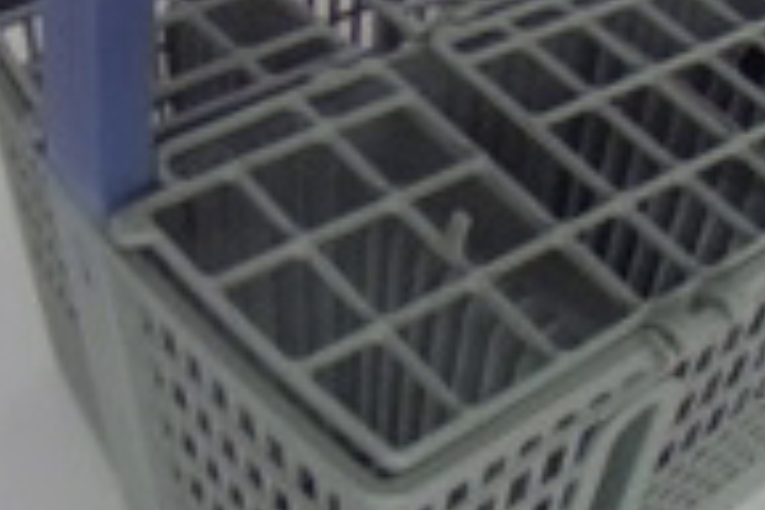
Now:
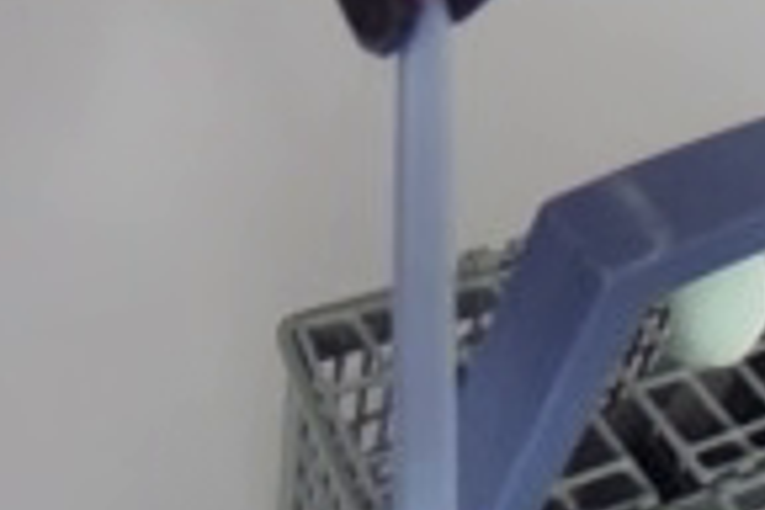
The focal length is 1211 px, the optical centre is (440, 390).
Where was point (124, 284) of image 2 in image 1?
out of view
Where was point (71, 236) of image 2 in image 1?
out of view
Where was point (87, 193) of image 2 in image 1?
out of view
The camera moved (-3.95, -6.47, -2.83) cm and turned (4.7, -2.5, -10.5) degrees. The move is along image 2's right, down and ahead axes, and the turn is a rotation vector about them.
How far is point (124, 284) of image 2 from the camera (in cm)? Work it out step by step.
Same point in image 1: out of view, so can't triangulate
Depth ≈ 42.1 cm
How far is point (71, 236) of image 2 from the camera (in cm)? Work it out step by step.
Same point in image 1: out of view, so can't triangulate
Depth ≈ 43.2 cm
